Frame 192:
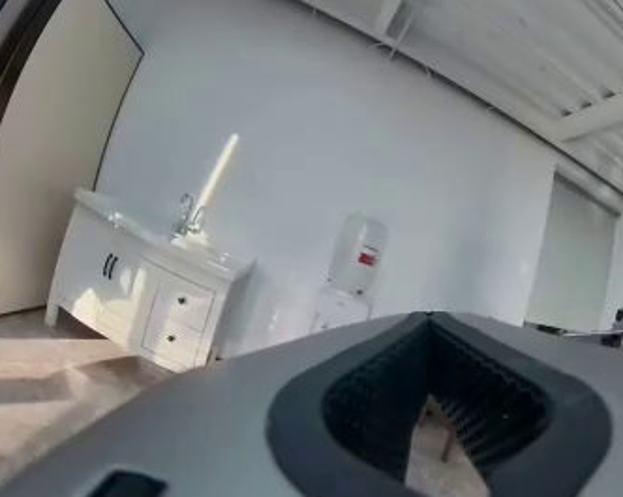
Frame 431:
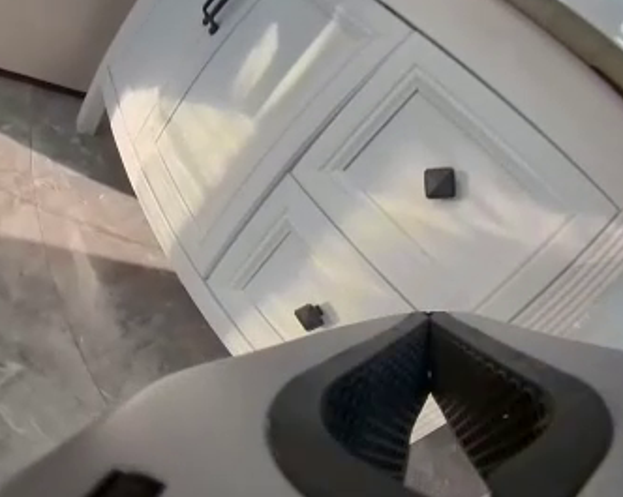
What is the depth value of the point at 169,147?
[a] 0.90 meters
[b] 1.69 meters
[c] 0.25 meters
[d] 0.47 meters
d

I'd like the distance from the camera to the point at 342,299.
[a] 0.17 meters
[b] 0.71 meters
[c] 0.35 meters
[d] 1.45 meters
c

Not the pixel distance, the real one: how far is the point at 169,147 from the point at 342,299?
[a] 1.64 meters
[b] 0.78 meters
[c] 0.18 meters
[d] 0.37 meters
d

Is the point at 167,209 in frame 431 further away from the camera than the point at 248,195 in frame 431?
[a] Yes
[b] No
a

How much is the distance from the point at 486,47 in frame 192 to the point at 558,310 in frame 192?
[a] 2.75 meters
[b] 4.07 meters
a

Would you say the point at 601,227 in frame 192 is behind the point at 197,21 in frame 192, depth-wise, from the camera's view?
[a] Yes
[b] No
a

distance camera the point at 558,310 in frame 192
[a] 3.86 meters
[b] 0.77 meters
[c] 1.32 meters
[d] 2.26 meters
d

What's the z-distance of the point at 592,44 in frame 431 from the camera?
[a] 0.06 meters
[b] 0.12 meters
b

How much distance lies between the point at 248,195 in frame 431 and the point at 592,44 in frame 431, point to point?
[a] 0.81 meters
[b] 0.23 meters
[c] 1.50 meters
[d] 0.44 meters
d

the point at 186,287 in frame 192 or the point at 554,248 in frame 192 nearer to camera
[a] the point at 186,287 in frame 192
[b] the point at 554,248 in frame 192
a

